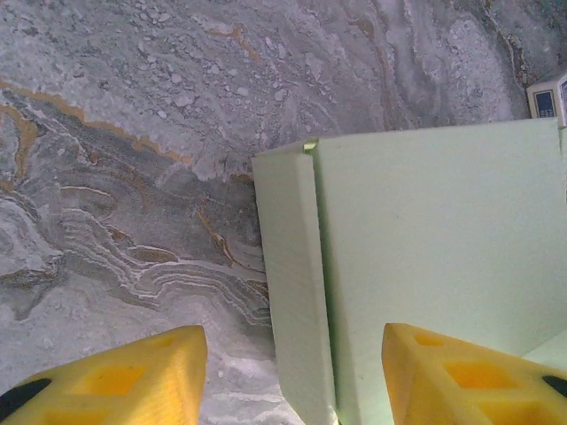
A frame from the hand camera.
[request] Using depth, how far is point x=392, y=147 from point x=205, y=274, in centimeters?
[reply] 8.3 cm
[request] Is point x=49, y=363 at less than 4.8 cm from the camera? Yes or no?
[reply] no
[request] Compute the depth of point x=392, y=147 in camera coordinates. Answer in centimeters.
[reply] 11.7 cm
[request] How far back from the lens is point x=208, y=111, in centimeters?
[reply] 12.7 cm
[request] In this image, which is closer: point x=93, y=299 or point x=475, y=294?
[reply] point x=93, y=299
[request] Could you check if point x=424, y=196 is closer to the camera than 30 cm? Yes or no?
[reply] yes
[request] Determine the distance from point x=93, y=299 to point x=475, y=294. Answer in centimeters.
[reply] 14.3 cm
